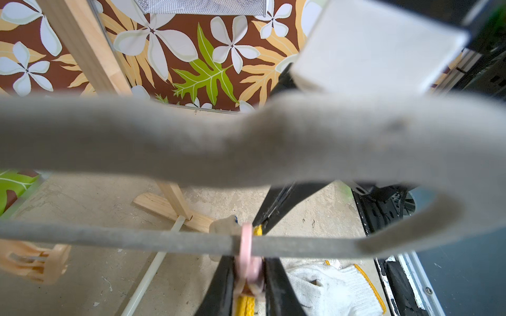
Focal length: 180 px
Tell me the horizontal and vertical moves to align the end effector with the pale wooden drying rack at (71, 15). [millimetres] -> left by 102, up by 109
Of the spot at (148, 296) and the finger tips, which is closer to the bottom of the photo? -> the spot at (148, 296)
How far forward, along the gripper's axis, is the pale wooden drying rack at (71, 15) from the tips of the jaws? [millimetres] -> 61
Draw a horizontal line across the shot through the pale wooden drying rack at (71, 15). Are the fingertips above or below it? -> below
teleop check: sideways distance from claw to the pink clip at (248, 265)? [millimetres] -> left by 1
